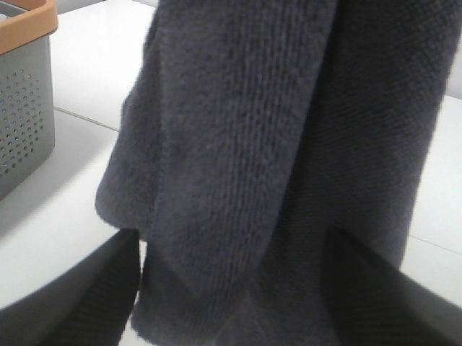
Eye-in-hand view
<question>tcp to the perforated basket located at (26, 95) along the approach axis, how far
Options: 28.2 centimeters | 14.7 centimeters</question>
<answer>28.2 centimeters</answer>
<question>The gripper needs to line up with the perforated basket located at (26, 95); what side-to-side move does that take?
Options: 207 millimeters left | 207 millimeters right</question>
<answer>207 millimeters left</answer>
